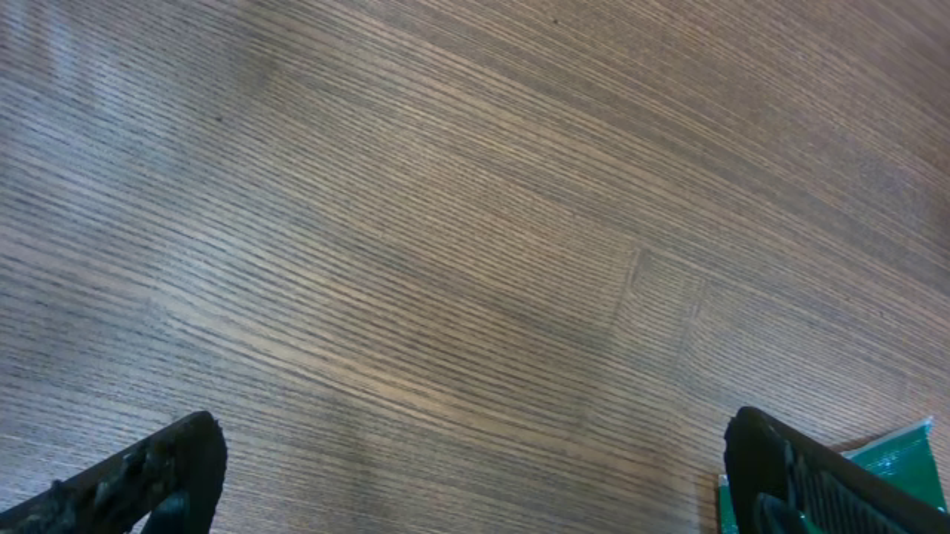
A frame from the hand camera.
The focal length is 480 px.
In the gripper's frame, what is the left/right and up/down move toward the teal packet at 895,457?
Right by 215 mm, then down by 122 mm

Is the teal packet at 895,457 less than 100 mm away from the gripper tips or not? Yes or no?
No

